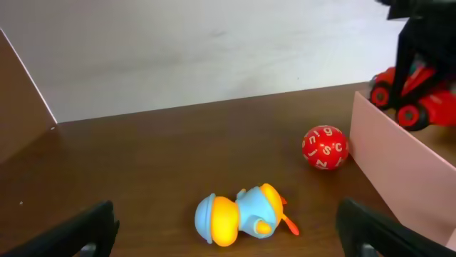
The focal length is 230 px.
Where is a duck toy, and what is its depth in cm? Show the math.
Location: (252, 215)
Edge pixels: (194, 222), (283, 209)
Span in pixels = √((283 - 194)² + (222 - 209)²) = 90 px
Actual span ≈ 10.2 cm
Depth = focal length · actual span / span in pixels = 230 · 10.2 / 90 = 26.1 cm
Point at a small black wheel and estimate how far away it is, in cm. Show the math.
Location: (412, 115)
Edge pixels: (408, 105), (416, 131)
Span in pixels = √((416 - 408)² + (131 - 105)²) = 27 px
Actual span ≈ 3.0 cm
Depth = focal length · actual span / span in pixels = 230 · 3.0 / 27 = 25.6 cm
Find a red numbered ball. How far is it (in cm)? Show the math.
Location: (325, 143)
Edge pixels: (302, 147), (348, 147)
Span in pixels = 348 - 302 = 46 px
Actual span ≈ 6.1 cm
Depth = focal length · actual span / span in pixels = 230 · 6.1 / 46 = 30.5 cm
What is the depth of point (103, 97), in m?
0.652
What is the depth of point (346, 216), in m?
0.088
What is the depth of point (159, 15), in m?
0.545
